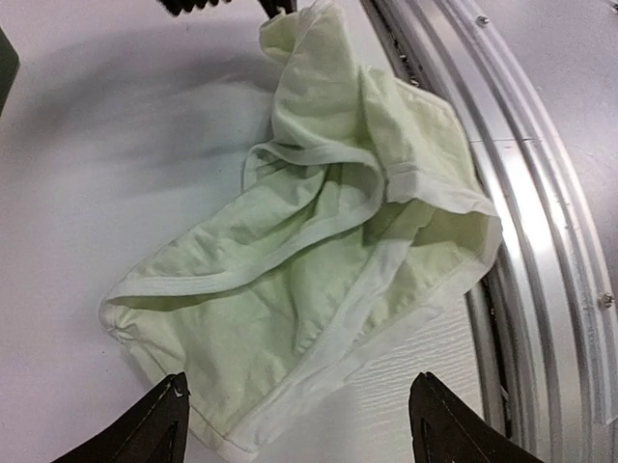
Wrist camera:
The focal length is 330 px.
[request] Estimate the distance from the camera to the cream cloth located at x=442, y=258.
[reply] About 16.9cm from the camera.
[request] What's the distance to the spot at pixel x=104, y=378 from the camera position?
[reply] Estimated at 14.4cm.
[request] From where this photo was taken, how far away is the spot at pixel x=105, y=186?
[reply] 17.8cm from the camera.
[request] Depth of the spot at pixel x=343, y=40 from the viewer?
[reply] 14.2cm from the camera.
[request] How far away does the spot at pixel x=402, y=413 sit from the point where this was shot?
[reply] Somewhere near 14.5cm.
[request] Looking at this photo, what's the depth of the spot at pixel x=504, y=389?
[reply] Looks like 14.6cm.
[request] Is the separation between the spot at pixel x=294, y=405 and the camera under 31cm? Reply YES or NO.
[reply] YES.
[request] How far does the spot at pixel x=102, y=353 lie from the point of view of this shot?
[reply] It's about 14.8cm away.
